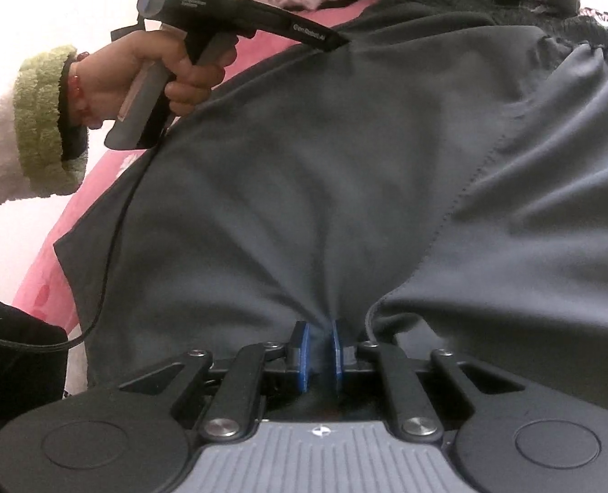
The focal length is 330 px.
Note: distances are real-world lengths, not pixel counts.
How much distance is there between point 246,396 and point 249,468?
0.076 feet

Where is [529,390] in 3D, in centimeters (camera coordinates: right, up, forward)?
(4.9, -3.2, 5.9)

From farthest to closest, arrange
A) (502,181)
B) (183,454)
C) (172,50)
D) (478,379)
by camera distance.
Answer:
(172,50)
(502,181)
(478,379)
(183,454)

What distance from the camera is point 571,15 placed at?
0.186m

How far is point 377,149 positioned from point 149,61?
173mm

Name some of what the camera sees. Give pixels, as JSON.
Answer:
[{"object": "cable", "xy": [111, 250]}]

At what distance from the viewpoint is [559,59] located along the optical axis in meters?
0.166

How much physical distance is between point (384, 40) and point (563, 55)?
14.2 cm

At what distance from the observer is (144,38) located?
194 mm

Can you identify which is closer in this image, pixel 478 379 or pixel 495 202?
pixel 478 379

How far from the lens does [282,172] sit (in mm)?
216

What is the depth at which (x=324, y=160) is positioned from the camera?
21.2 centimetres

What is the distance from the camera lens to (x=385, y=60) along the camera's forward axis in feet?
0.738

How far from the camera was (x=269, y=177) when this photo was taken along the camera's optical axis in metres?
0.217

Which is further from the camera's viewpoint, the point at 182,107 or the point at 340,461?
the point at 182,107

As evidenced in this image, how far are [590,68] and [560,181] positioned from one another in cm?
10.8

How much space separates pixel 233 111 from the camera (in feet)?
0.849

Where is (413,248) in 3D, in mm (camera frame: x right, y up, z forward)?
(55, -1, 167)
